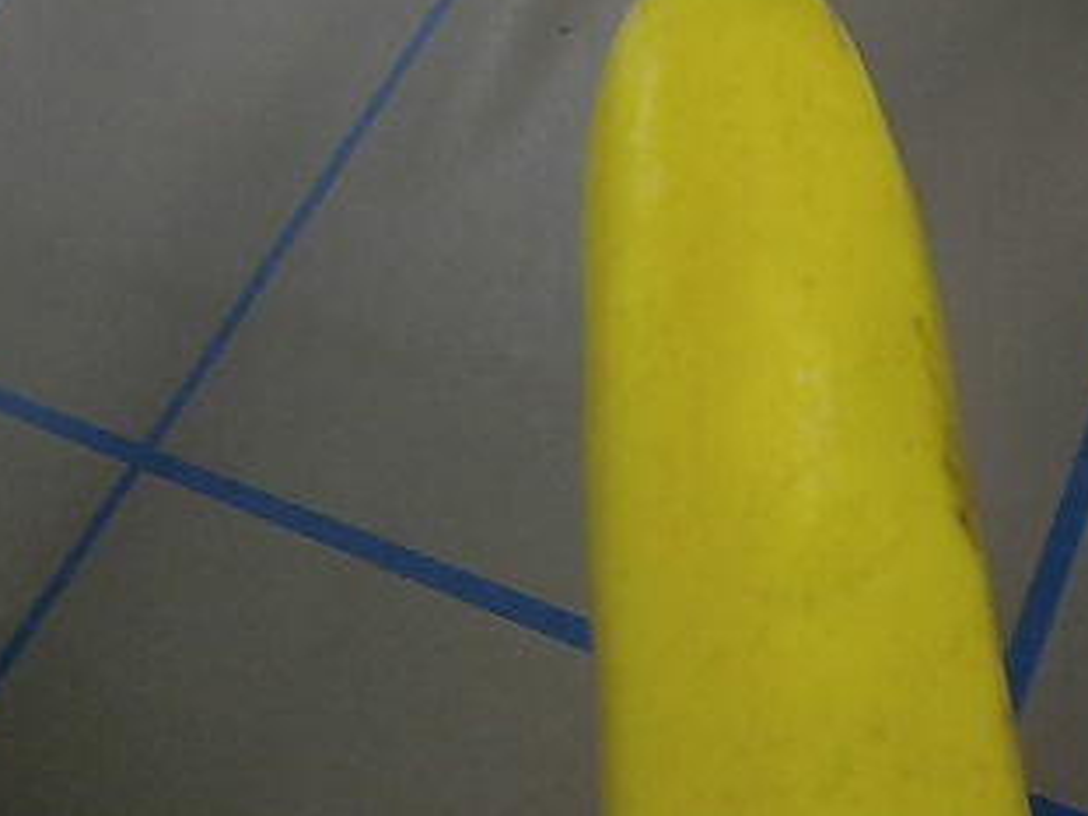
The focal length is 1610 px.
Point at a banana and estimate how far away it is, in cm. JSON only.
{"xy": [813, 796], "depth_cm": 12.3}
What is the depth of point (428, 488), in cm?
60.7
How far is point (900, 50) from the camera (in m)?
0.633
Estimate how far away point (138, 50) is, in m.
0.907
